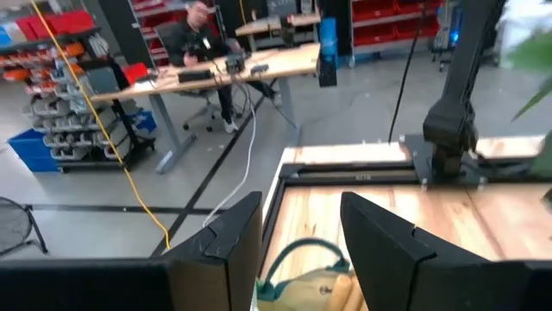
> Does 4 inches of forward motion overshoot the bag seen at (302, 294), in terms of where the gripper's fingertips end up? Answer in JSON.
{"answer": false}
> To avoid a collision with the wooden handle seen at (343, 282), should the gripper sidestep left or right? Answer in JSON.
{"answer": "left"}
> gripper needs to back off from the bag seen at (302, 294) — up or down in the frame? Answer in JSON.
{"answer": "up"}
